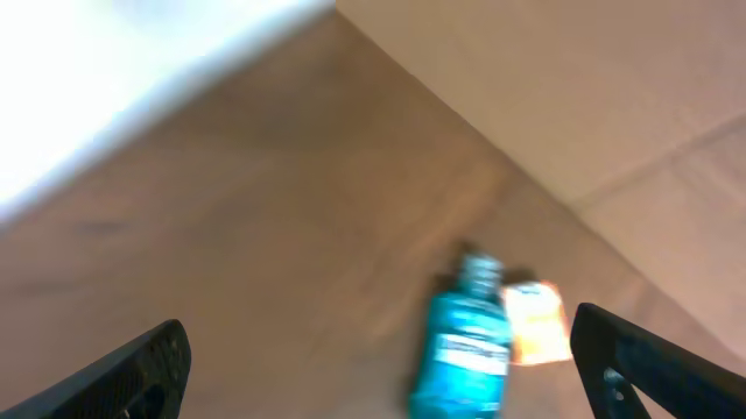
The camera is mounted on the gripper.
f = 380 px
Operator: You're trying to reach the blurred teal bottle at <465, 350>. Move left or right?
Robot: Right
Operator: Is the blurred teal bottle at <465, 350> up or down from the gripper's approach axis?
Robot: Down
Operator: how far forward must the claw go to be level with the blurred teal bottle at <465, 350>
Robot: 0.190 m
